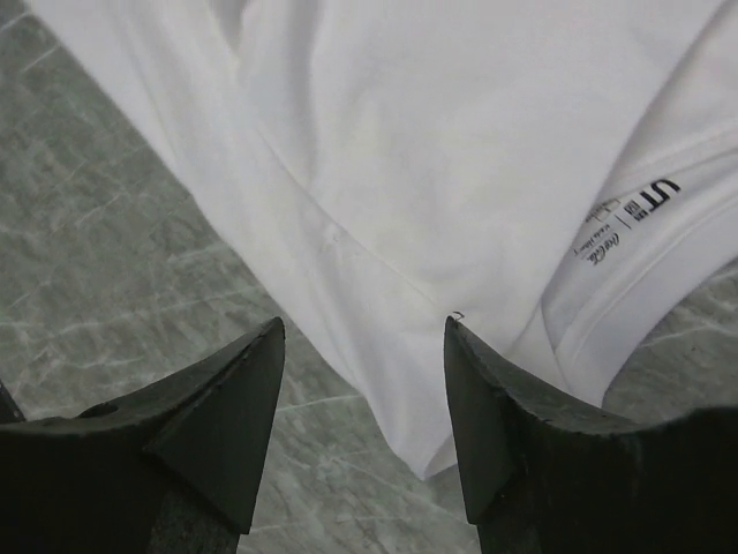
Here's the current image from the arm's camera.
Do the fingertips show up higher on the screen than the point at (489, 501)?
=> Yes.
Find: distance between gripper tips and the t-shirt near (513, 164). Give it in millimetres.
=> 118 millimetres from the fingertips.
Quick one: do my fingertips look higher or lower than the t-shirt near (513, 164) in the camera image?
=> The fingertips are lower in the camera image.
